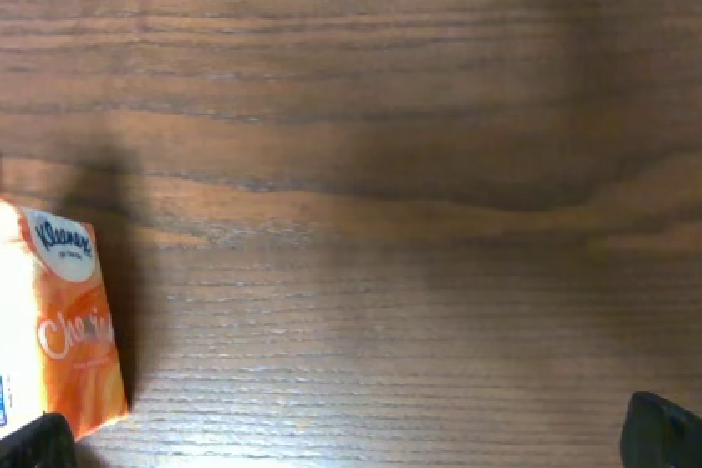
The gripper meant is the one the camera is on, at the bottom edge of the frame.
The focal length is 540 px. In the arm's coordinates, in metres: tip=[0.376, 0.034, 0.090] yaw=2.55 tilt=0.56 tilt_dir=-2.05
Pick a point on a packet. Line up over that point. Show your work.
Packet: pixel (27, 298)
Where the gripper would land: (356, 388)
Error right in the picture ≈ -0.092 m
Error up in the picture ≈ 0.030 m
Picture right, in the arm's axes = (cos(yaw), sin(yaw)) = (cos(2.55), sin(2.55)) = (-0.830, 0.558)
Picture up, in the arm's axes = (-sin(yaw), cos(yaw)) = (-0.558, -0.830)
Move = error right × picture right + error up × picture up = -0.092 × (-0.830, 0.558) + 0.030 × (-0.558, -0.830) = (0.060, -0.076) m
Target = tip + move = (0.376, 0.034) + (0.060, -0.076) = (0.436, -0.042) m
Distance to move = √(0.060² + (-0.076)²) = 0.097 m
Lined up before the move (within 0.02 m)? 0.097 ≥ 0.02, so no
